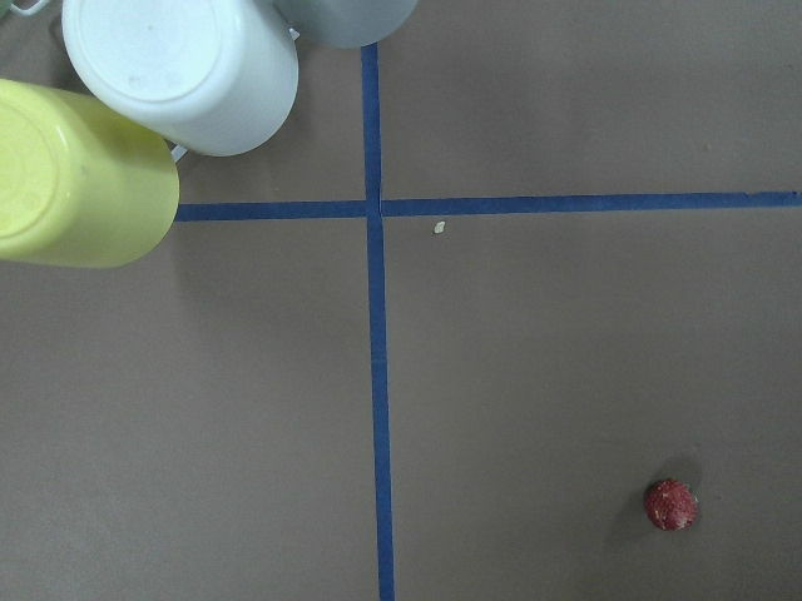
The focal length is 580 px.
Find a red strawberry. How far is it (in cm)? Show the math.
Pixel: (672, 507)
Edge pixels: (653, 523), (688, 488)
Size in the image = √((688 − 653)² + (523 − 488)²) = 49 px
Physical size ≈ 3.1 cm
Distance from the camera = focal length × physical size / size in the image = 580 × 3.1 / 49 = 36.7 cm
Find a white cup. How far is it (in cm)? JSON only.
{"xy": [196, 69], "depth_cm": 18.5}
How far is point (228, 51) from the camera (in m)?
0.186
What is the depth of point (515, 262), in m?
0.356
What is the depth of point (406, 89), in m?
0.339
